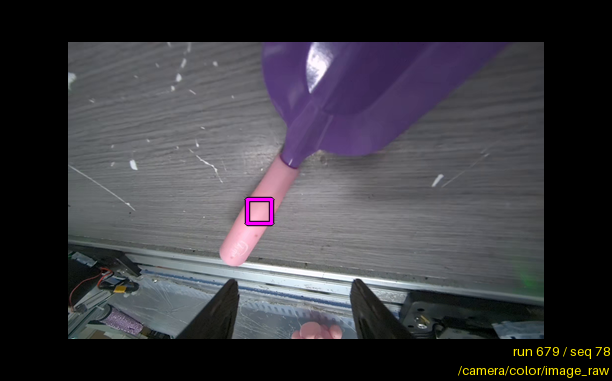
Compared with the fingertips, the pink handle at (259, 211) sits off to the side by three centimetres left.
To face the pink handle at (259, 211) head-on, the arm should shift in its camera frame up.
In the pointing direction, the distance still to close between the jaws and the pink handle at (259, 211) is three centimetres.
